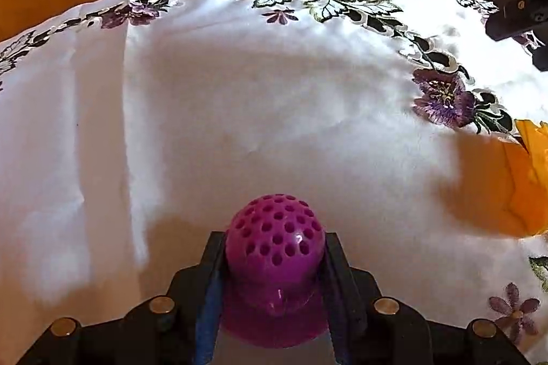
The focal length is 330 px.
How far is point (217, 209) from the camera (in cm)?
14.0
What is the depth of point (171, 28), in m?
0.249
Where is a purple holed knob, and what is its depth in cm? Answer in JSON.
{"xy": [275, 238], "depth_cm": 9.6}
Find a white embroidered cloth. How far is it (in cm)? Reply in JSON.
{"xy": [89, 147], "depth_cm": 16.2}
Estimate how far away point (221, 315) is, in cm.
9.8
